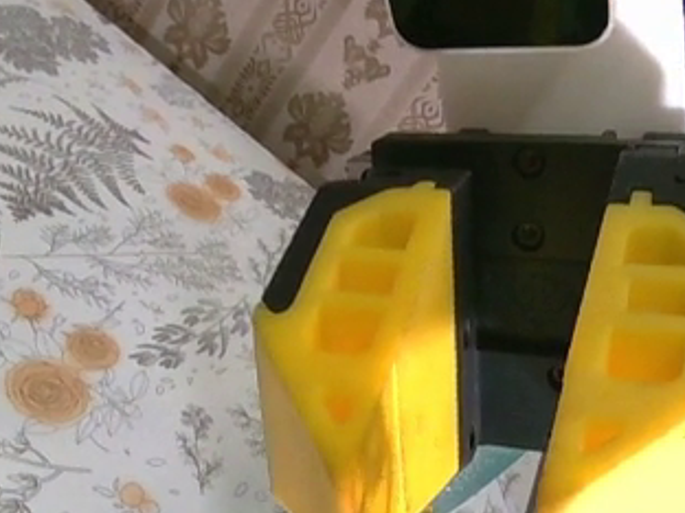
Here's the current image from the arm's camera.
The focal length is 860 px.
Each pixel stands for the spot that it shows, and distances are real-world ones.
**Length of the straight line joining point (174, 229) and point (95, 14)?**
261 mm

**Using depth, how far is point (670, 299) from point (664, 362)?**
12 mm

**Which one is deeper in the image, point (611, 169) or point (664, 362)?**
point (611, 169)

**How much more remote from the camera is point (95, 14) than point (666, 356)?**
617 mm

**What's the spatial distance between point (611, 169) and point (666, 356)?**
52 mm

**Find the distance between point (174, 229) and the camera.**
574 mm

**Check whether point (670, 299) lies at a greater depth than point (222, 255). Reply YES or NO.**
NO

